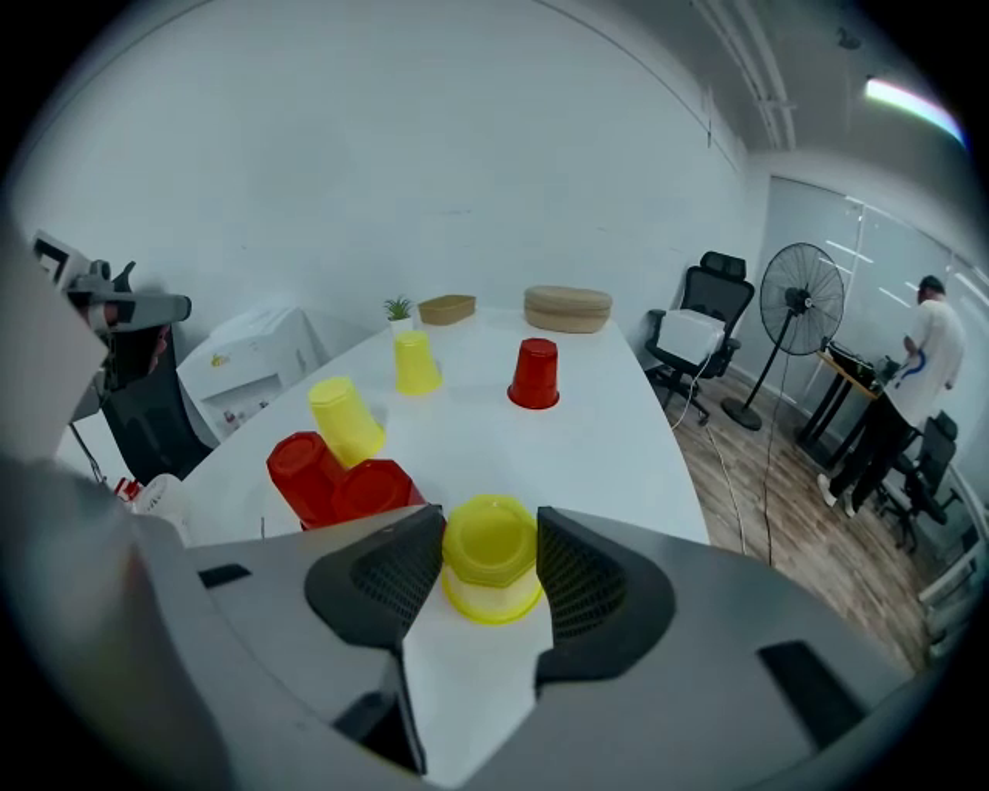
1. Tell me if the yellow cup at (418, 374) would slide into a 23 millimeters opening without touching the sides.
nope
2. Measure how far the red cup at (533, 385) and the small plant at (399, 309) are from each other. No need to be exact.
approximately 382 millimeters
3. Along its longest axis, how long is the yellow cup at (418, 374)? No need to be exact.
approximately 90 millimeters
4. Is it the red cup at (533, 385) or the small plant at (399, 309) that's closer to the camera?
the red cup
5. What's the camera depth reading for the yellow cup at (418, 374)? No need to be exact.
approximately 321 millimeters
